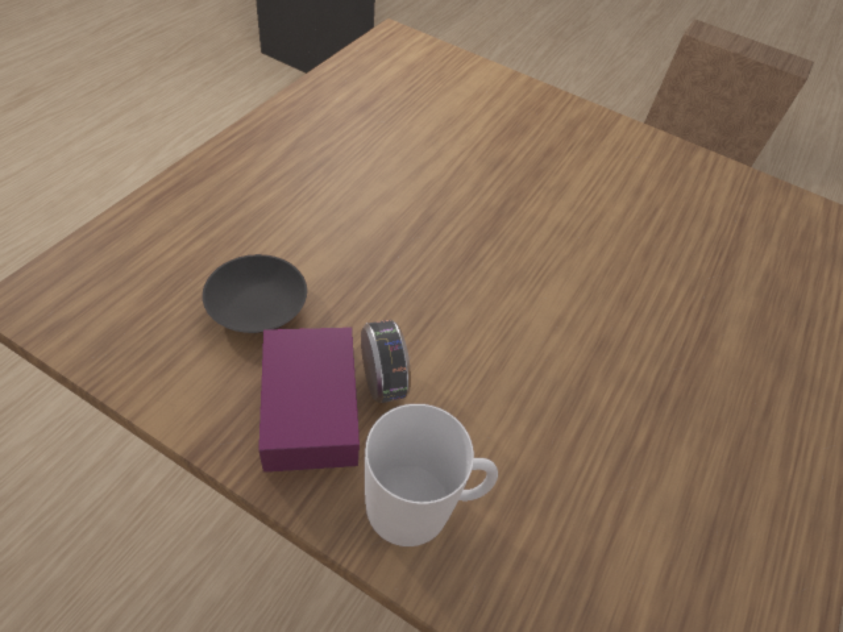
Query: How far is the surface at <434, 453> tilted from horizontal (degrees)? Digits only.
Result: 87
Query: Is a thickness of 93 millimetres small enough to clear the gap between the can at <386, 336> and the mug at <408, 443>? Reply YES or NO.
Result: NO
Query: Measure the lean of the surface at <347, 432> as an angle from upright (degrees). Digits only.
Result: 90
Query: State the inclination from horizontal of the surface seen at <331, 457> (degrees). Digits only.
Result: 90
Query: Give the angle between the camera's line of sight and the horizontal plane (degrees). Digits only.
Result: 51
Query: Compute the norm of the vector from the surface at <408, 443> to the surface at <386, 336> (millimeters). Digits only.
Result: 108
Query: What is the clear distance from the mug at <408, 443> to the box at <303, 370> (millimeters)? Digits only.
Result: 20
